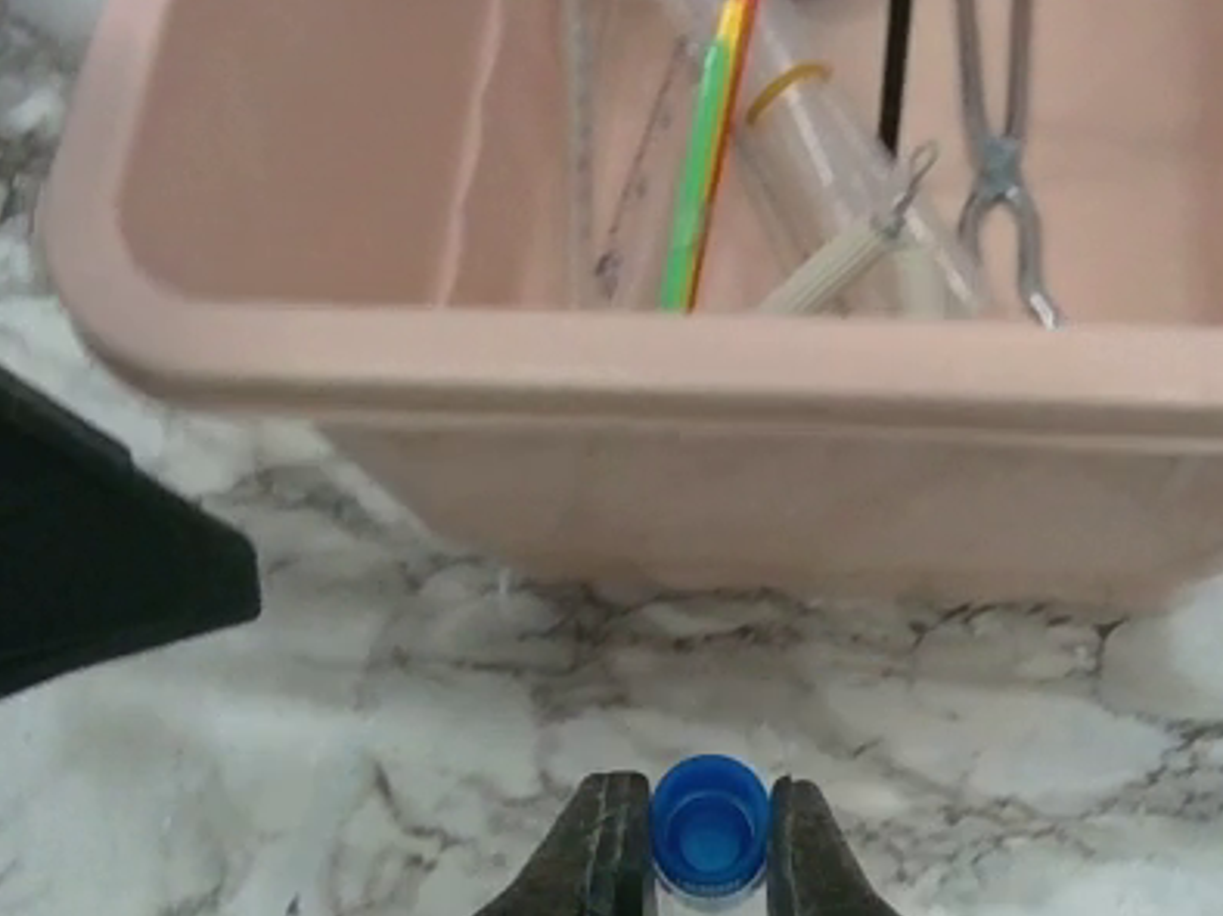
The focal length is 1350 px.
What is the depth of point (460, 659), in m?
0.32
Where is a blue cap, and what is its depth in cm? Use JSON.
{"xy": [712, 802], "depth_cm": 13.4}
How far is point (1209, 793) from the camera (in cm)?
29.1
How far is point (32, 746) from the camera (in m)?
0.32
